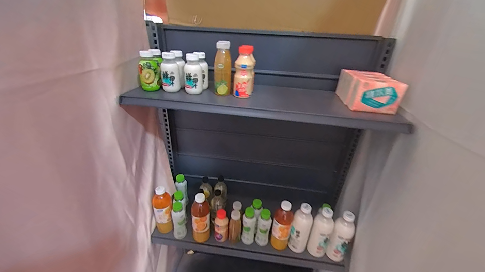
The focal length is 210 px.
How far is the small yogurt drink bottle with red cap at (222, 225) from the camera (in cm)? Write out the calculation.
Edge pixels: (221, 208), (221, 242)
Actual span ≈ 15.6 cm
Span in the image = 242 - 208 = 34 px
Depth = focal length * actual span / span in the image = 210 * 15.6 / 34 = 96.4 cm
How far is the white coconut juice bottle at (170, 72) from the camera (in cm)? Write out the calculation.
Edge pixels: (168, 51), (172, 92)
Actual span ≈ 13.8 cm
Span in the image = sqrt((172 - 168)^2 + (92 - 51)^2) = 41 px
Depth = focal length * actual span / span in the image = 210 * 13.8 / 41 = 70.7 cm
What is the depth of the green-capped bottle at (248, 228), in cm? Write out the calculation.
Edge pixels: (250, 206), (247, 245)
Actual span ≈ 17.8 cm
Span in the image = sqrt((250 - 247)^2 + (245 - 206)^2) = 39 px
Depth = focal length * actual span / span in the image = 210 * 17.8 / 39 = 95.8 cm
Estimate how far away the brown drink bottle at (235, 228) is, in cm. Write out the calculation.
Edge pixels: (236, 209), (233, 243)
Actual span ≈ 15.4 cm
Span in the image = sqrt((236 - 233)^2 + (243 - 209)^2) = 34 px
Depth = focal length * actual span / span in the image = 210 * 15.4 / 34 = 95.1 cm
